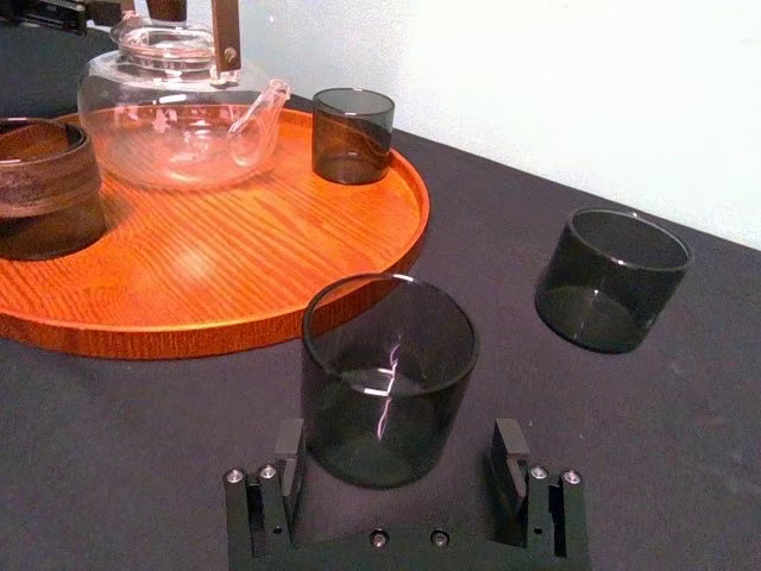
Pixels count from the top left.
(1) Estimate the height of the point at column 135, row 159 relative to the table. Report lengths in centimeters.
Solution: 3.1 centimeters
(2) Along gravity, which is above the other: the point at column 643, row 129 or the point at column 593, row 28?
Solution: the point at column 593, row 28
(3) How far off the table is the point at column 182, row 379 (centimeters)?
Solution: 0.0 centimeters
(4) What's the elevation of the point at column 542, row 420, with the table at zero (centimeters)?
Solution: 0.0 centimeters
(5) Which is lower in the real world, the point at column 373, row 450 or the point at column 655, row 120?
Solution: the point at column 373, row 450
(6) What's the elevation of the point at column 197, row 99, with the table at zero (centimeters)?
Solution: 7.0 centimeters
